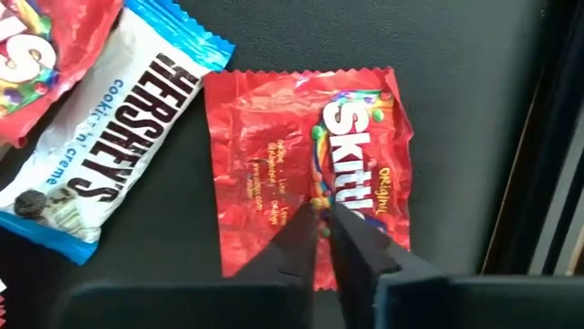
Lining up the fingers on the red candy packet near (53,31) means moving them 2.9 in left and 2.4 in up.
